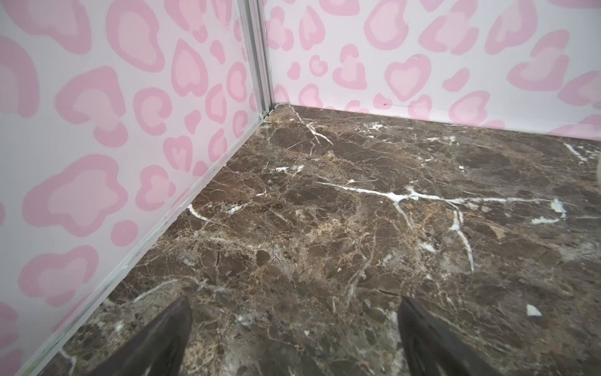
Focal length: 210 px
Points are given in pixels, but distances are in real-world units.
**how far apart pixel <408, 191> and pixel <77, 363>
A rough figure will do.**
0.37 m

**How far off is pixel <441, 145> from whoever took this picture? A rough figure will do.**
0.33 m

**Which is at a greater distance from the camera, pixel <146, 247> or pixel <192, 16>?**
pixel <192, 16>

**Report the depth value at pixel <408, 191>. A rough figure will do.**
0.27 m

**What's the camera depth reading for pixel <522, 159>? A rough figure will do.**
0.29 m

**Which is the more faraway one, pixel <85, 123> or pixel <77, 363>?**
pixel <85, 123>

